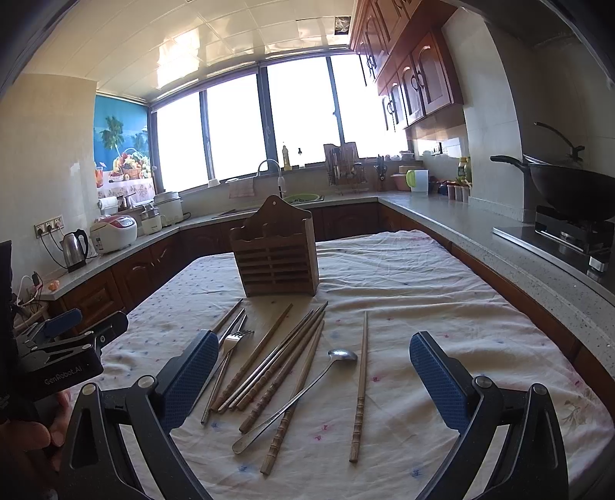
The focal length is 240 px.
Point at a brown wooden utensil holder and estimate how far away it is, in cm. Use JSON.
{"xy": [274, 247], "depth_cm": 41.1}
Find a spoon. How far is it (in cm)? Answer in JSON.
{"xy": [336, 355], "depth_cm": 26.9}
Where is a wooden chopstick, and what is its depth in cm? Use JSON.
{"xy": [268, 464], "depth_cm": 14.0}
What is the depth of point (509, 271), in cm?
30.0
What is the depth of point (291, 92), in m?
1.802
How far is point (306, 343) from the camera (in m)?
0.302
